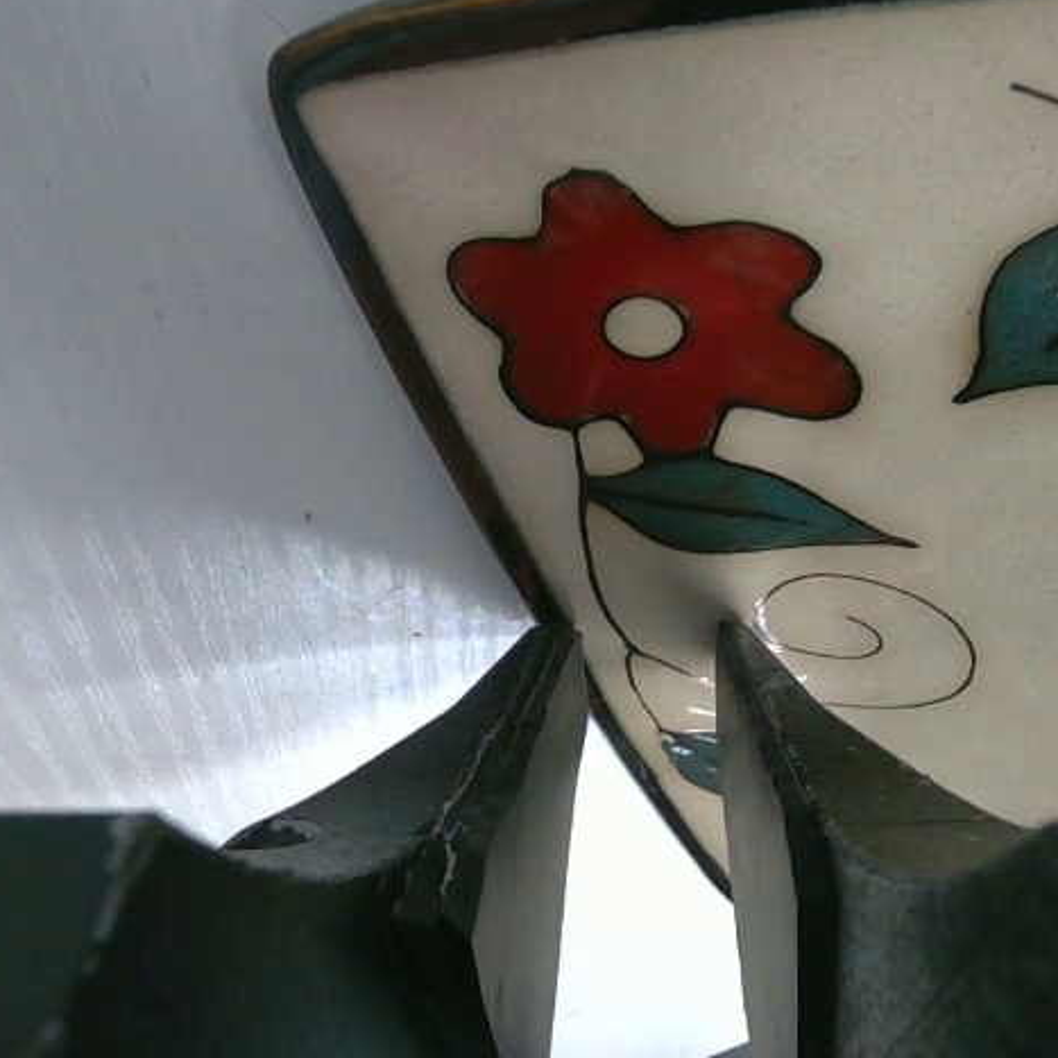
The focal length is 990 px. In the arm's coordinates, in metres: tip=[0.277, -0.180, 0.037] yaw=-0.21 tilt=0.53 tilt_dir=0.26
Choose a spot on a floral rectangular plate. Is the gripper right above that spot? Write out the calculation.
Floral rectangular plate: pixel (986, 320)
Where the gripper would land: (641, 635)
Offset right in the image ≈ 0.031 m
Offset up in the image ≈ 0.057 m
Image right, in the arm's axes = (cos(yaw), sin(yaw)) = (cos(-0.21), sin(-0.21)) = (0.978, -0.208)
Image up, in the arm's axes = (-sin(yaw), cos(yaw)) = (0.208, 0.978)
Move = offset right * image right + offset up * image up = 0.031 * (0.978, -0.208) + 0.057 * (0.208, 0.978) = (0.042, 0.049) m
New position = tip + move = (0.277, -0.180) + (0.042, 0.049) = (0.319, -0.131) m
Distance to move = sqrt(0.042^2 + 0.049^2) = 0.065 m
Lined up (within 0.02 m)? 0.065 >= 0.02, so no
